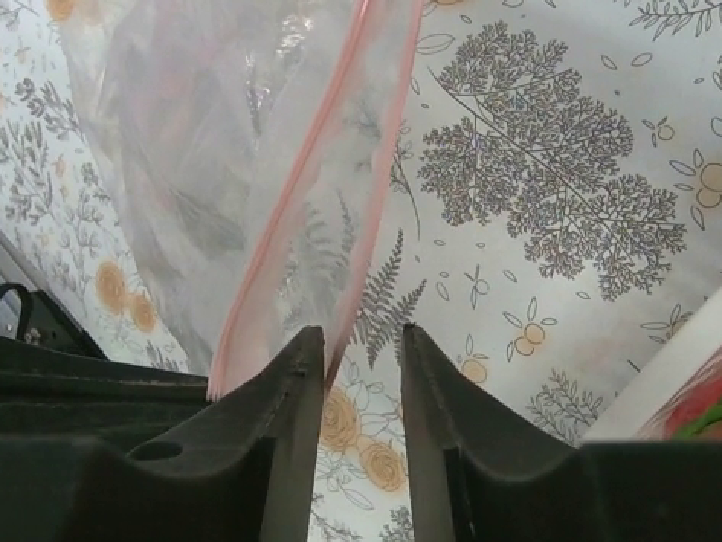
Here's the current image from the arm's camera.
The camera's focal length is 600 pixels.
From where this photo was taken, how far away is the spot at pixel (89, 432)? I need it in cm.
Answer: 12.9 cm
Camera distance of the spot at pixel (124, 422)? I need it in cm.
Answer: 13.4 cm
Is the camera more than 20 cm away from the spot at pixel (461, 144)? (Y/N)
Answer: Y
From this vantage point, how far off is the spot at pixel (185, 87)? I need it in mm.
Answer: 340 mm
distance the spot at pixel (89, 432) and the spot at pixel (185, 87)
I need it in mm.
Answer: 257 mm
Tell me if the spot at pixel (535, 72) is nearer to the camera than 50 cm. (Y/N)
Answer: Y
